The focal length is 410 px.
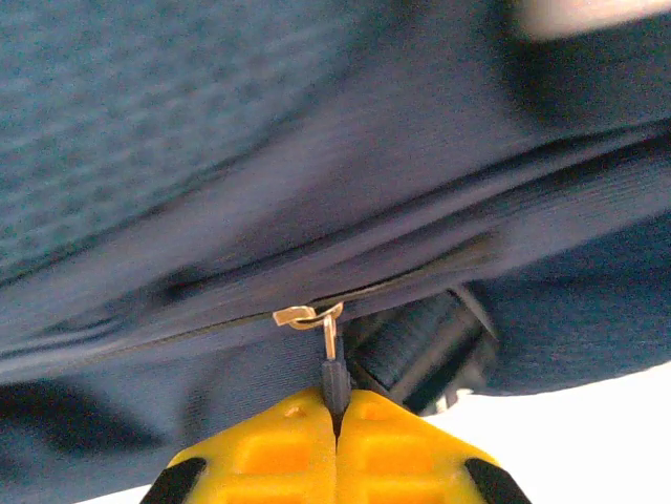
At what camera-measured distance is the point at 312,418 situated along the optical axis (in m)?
0.08

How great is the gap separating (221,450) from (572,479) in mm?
160

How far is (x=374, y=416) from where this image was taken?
78mm

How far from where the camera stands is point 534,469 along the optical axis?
158mm

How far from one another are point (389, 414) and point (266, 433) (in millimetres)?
23

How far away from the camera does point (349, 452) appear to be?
0.07 meters

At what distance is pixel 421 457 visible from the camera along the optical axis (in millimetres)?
68

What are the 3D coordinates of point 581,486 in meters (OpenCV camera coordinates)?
(0.099, 0.095, 0.164)

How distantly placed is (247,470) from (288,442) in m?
0.01

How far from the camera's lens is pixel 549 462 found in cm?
15.8

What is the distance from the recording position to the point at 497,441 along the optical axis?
15.0 centimetres

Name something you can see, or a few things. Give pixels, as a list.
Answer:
- brass slider (304, 314)
- dark strap (418, 352)

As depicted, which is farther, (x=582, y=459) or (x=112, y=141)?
(x=582, y=459)

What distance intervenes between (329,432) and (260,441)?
1.2 centimetres

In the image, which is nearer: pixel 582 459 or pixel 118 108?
pixel 118 108

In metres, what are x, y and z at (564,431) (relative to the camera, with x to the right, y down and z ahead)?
(0.086, 0.068, 0.154)

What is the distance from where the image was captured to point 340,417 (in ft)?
0.26
